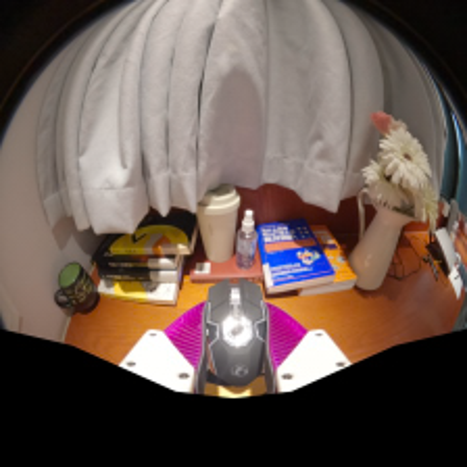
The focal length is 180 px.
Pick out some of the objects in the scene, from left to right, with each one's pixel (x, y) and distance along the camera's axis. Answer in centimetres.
1. black and yellow book: [157, 238], 38.2 cm
2. red book: [203, 269], 40.2 cm
3. white travel cup: [217, 209], 32.6 cm
4. clear spray bottle: [247, 234], 35.4 cm
5. blue book: [292, 257], 38.9 cm
6. orange book: [345, 276], 35.4 cm
7. white pitcher vase: [372, 257], 32.3 cm

